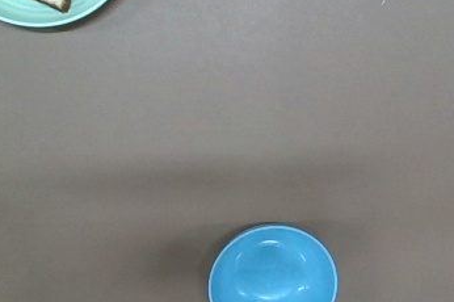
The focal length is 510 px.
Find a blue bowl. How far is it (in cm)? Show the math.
Location: (274, 275)
Opposite edges: (209, 284), (336, 284)
Apparent size = 336 - 209 = 127 px
True size ≈ 13.5 cm
Distance from the camera = focal length · true size / apparent size = 510 · 13.5 / 127 = 54.2 cm
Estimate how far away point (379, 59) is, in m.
0.532
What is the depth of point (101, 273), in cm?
56.5
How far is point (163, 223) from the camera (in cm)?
55.7
